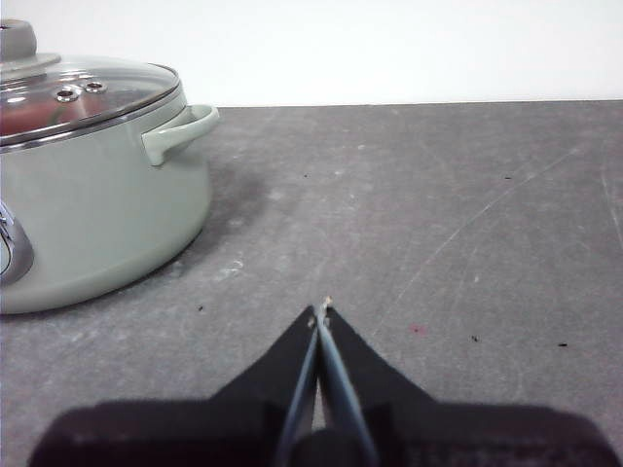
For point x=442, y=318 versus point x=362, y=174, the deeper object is point x=362, y=174.
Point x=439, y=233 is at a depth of 398mm.
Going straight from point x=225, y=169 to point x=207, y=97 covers 310mm.
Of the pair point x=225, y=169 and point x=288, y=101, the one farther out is point x=288, y=101.
